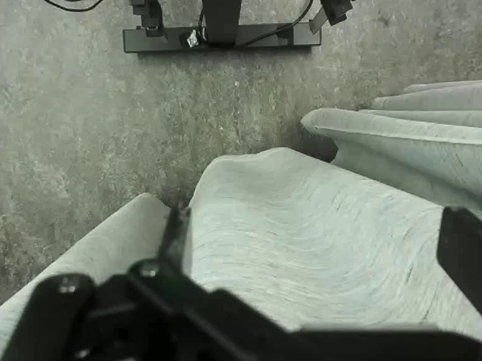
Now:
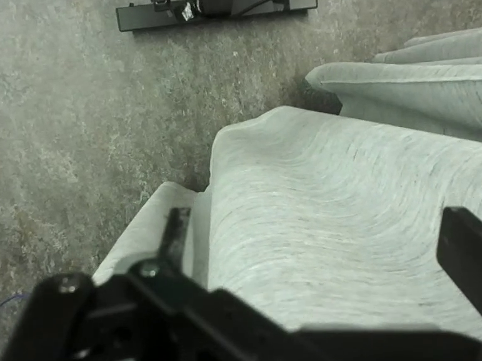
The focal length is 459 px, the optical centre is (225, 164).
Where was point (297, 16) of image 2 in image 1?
[301, 52]
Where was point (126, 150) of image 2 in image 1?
[120, 170]
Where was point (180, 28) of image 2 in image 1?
[184, 54]
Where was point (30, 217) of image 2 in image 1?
[17, 228]
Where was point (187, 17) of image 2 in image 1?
[191, 43]
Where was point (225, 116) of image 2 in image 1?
[221, 144]
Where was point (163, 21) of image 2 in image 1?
[168, 46]
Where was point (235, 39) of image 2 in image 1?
[238, 69]
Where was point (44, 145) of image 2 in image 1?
[39, 158]
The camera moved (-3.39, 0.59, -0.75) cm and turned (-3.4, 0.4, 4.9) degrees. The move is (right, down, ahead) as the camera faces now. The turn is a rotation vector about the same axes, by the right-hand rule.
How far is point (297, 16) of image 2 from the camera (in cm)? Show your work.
Match in image 1: (301, 52)
Lens distortion: small
Corrected for the turn = (301, 52) rotated by (3.4, -0.4, -4.9) degrees = (288, 17)
Parallax in x = 288 - 297 = -9 px, too small to triangulate
Depth by eye: about 162.9 cm
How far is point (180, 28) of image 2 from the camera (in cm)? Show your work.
Match in image 1: (184, 54)
Lens distortion: small
Corrected for the turn = (184, 54) rotated by (3.4, -0.4, -4.9) degrees = (170, 29)
Parallax in x = 170 - 180 = -10 px
Pixels from centre = 170 - 225 = -55 px
Depth = (focal length * move right - pixels from centre * move ahead) / parallax = (459 * (-3.39) - (-55) * (-0.75)) / (-10) = (-1556.01 - 41.25) / (-10) = -1597.26 / (-10) = 159.7 cm
